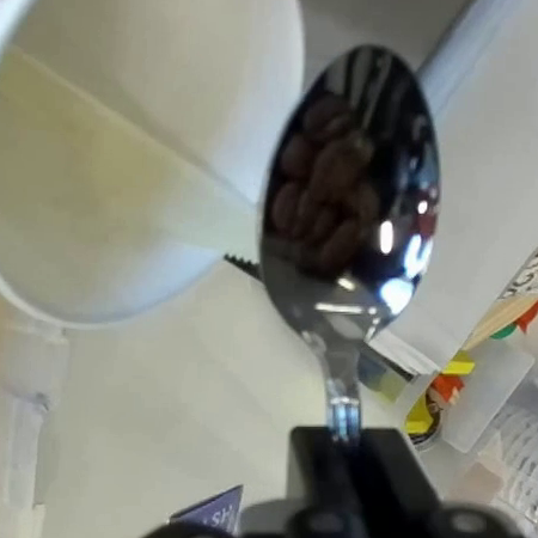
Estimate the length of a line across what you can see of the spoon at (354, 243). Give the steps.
Real span ≈ 3.1 cm
Opposite edges: (261, 229), (429, 256)
Span in the image = √((429 - 261)² + (256 - 229)²) = 170 px
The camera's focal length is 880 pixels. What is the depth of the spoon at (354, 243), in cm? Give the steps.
Distance = focal length · real span / span in the image = 880 · 3.1 / 170 = 16.0 cm
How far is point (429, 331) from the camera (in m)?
0.31
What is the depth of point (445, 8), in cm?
24.0
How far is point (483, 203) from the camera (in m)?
0.28
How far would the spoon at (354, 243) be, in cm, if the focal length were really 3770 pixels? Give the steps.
Distance = focal length · real span / span in the image = 3770 · 3.1 / 170 = 68.7 cm
